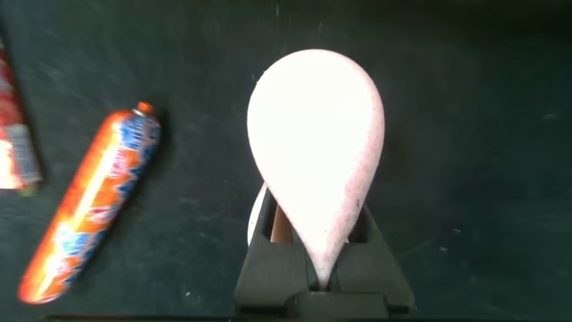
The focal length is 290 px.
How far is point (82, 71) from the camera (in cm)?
17.3
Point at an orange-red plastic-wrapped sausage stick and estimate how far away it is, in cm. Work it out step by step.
Position in the image: (121, 148)
Edges: (67, 192), (113, 217)
Apparent size = sqrt((113 - 67)^2 + (217 - 192)^2) = 52 px
True size: about 3.1 cm
Distance = focal length * true size / apparent size = 290 * 3.1 / 52 = 17.3 cm
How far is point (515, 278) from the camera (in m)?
0.181
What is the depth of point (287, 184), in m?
0.079
